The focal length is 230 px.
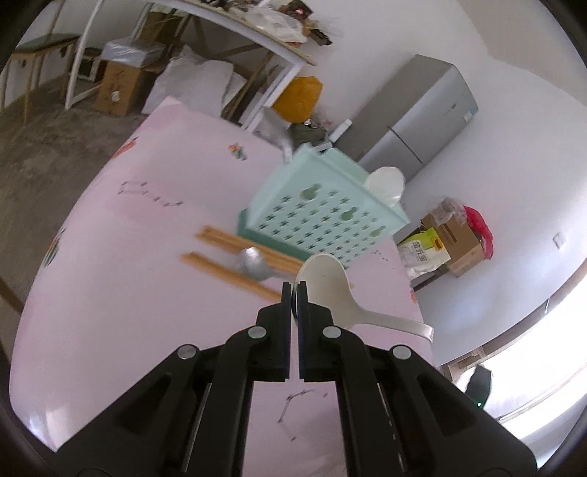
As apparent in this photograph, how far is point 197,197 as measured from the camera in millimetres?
267

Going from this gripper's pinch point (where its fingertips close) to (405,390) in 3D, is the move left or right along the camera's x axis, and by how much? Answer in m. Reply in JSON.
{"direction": "right", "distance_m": 0.033}

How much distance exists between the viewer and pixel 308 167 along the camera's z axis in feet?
0.693

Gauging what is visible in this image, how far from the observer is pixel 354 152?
1.854 metres

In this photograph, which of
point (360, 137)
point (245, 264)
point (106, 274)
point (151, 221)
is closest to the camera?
point (106, 274)

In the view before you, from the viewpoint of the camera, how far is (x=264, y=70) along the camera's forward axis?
4.586 feet

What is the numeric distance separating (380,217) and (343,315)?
0.161 meters

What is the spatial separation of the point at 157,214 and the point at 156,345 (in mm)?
140

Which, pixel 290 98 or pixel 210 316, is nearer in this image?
pixel 210 316

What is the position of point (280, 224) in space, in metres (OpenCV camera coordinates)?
(-0.018, -0.011, 0.266)

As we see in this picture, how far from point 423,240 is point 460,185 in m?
0.796

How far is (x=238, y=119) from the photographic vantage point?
1507mm

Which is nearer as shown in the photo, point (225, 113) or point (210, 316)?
point (210, 316)

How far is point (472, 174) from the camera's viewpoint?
1453mm

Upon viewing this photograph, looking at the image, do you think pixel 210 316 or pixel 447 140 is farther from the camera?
pixel 447 140

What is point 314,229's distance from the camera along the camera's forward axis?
0.277 metres

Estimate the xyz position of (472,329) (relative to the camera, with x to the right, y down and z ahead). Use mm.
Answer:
(1306, 705, 1158)

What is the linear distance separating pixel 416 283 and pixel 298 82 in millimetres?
1816

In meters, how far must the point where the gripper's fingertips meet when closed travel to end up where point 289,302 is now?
0.029

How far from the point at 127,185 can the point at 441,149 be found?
232.1 centimetres

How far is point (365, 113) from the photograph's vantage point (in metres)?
1.871

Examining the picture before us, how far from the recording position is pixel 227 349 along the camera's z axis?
0.219 feet

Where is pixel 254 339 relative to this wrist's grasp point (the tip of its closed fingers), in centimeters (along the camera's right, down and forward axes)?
(-1.4, 0.3, -5.7)

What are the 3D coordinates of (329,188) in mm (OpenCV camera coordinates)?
(36, -47, 233)

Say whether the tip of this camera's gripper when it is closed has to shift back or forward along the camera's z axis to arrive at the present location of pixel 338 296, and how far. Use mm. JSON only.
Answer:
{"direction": "forward", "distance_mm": 20}

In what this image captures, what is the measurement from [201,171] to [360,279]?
0.318 m

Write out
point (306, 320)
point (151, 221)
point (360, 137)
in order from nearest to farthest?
point (306, 320) → point (151, 221) → point (360, 137)
